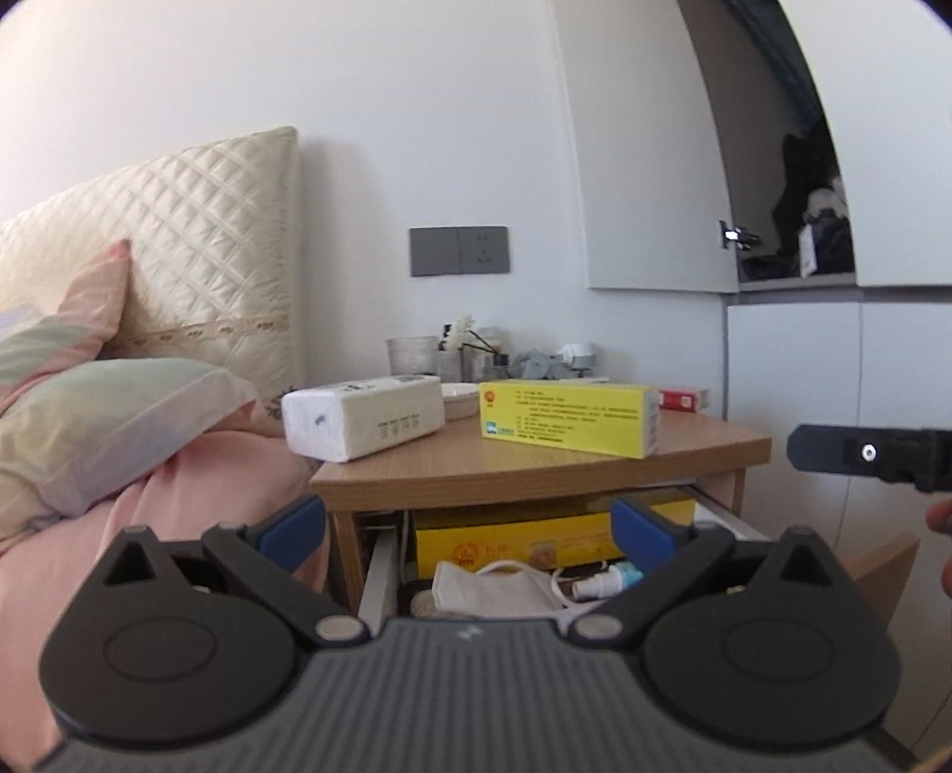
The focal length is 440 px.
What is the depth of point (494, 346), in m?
0.696
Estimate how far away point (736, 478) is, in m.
0.348
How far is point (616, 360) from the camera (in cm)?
78.2
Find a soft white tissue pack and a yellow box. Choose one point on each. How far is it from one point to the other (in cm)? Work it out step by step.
Soft white tissue pack: at (351, 420), depth ~ 33.6 cm
Yellow box: at (560, 414), depth ~ 35.0 cm
Offset in the image plane ~ 16.5 cm
Depth offset = 35.0 - 33.6 = 1.4 cm
Distance = sqrt(offset in the image plane**2 + depth offset**2) = sqrt(16.5**2 + 1.4**2) = 16.6 cm
